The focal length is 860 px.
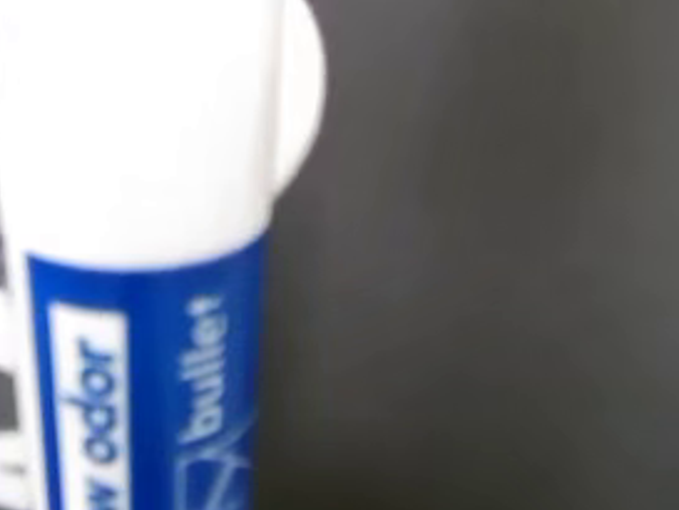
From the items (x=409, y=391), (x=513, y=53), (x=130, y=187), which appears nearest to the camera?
(x=130, y=187)

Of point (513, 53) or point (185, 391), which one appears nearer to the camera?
point (185, 391)

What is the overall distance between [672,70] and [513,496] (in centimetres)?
6.5

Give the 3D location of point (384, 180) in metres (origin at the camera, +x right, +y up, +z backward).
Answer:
(0.005, 0.009, -0.108)

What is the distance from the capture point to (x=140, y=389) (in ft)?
0.222

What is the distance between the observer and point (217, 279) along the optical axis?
0.067 metres

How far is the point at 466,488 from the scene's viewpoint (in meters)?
0.135

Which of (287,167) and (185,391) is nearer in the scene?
(185,391)

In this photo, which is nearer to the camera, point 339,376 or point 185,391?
point 185,391

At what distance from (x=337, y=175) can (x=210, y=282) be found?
0.142ft

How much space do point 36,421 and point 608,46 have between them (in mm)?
76

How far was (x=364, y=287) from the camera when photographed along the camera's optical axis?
0.377ft

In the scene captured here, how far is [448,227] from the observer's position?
113 mm

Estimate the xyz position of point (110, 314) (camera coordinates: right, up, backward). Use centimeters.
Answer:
(-1.7, -0.5, -6.4)

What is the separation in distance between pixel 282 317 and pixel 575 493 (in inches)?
2.18

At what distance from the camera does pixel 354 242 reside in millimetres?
111

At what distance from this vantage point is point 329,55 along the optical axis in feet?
0.325

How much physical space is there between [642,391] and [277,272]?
56mm

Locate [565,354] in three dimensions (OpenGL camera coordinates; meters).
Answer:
(0.030, -0.013, -0.126)

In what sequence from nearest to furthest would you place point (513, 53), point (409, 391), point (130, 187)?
point (130, 187)
point (513, 53)
point (409, 391)

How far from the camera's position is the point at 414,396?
0.125 m

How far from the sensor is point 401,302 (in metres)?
0.117
